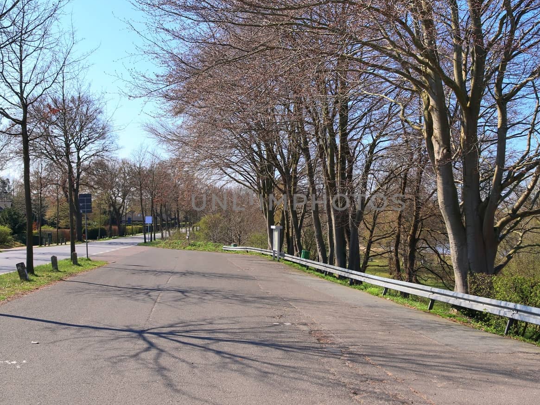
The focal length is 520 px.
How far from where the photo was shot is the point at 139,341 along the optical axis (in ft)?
24.5

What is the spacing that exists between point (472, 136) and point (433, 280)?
22.0 metres

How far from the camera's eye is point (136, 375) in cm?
587

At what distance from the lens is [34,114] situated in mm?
18620

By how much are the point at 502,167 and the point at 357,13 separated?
19.4ft

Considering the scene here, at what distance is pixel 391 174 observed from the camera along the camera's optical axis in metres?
21.6

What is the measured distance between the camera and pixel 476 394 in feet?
17.4

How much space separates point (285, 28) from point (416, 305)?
7377mm

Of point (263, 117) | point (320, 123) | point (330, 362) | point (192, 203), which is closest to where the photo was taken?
point (330, 362)

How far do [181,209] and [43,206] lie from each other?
18024 mm

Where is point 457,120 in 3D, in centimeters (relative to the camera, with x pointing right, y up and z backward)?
(579, 252, -1577)

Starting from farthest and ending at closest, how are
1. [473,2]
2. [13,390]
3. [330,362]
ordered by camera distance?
[473,2]
[330,362]
[13,390]

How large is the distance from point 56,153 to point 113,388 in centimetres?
2134

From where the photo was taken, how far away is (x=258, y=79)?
39.0ft

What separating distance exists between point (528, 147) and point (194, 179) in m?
19.1

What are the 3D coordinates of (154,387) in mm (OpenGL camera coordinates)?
(-1186, -1903, -5430)

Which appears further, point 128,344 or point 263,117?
point 263,117

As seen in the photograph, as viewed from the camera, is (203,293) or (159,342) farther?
(203,293)

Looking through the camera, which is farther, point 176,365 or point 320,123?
point 320,123

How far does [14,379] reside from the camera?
570 cm

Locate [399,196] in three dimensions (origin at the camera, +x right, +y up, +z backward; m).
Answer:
(5.99, 0.29, -23.82)

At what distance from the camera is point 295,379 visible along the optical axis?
5.76 metres

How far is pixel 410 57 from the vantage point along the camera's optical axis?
11.3 metres
